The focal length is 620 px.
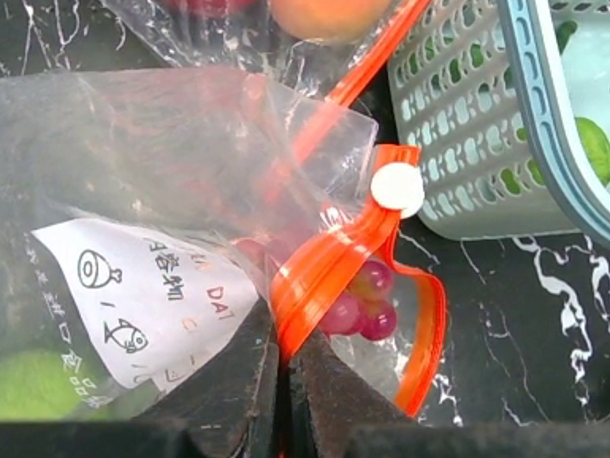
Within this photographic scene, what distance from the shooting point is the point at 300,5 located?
0.35m

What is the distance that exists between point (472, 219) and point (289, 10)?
0.16 m

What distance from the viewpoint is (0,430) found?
0.03 meters

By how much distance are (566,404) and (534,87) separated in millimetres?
280

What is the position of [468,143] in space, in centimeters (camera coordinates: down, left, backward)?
(-4.6, -8.8, -33.6)

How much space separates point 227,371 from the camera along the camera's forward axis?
0.10 meters

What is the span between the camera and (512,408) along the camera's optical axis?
431 millimetres

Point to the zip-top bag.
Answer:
(113, 189)

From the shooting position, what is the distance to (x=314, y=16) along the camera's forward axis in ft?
1.16

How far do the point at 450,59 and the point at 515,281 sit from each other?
18.2 centimetres

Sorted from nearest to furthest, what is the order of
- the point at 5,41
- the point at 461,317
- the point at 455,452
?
the point at 455,452 → the point at 5,41 → the point at 461,317

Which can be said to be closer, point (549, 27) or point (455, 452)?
point (455, 452)

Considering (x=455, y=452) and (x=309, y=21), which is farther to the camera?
(x=309, y=21)

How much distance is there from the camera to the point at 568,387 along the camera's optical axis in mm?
449

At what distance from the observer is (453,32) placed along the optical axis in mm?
333

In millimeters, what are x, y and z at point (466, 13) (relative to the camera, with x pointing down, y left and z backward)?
(-111, -84, -323)

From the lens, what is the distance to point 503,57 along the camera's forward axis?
291 mm

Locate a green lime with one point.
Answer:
(18, 385)

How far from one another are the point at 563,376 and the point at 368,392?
1.341 feet
